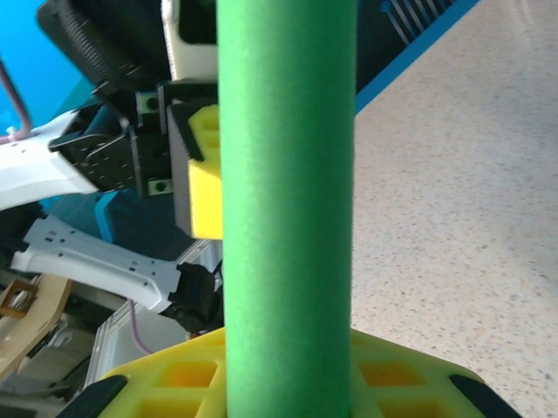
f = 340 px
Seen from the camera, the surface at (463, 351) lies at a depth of 340mm.
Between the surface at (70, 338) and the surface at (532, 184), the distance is 2048mm.
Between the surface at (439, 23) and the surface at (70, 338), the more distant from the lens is the surface at (70, 338).
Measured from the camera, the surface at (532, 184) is 379mm away.
